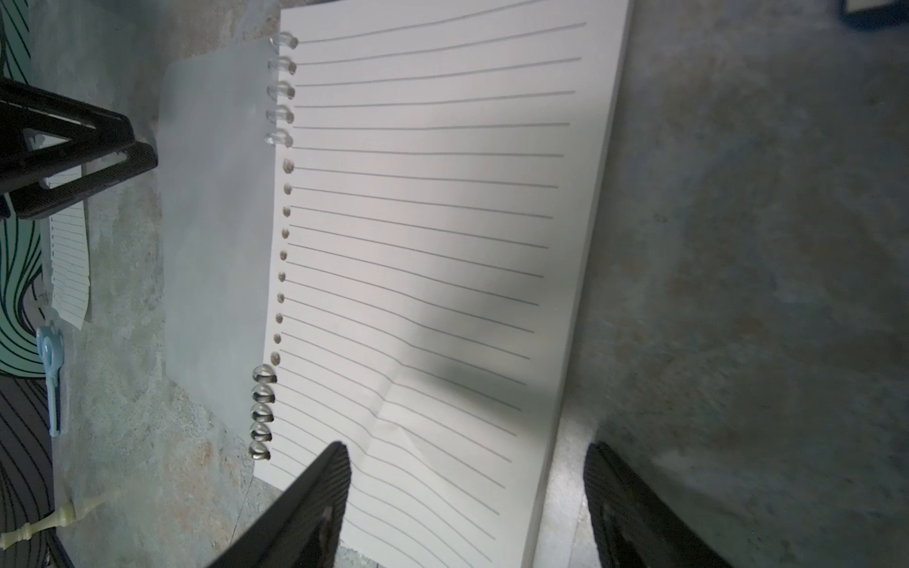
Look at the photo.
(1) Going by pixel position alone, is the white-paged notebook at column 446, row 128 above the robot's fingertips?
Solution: yes
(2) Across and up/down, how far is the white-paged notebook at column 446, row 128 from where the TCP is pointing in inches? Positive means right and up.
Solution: [-0.3, 3.2]
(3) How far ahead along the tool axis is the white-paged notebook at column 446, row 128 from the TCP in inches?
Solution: 2.5
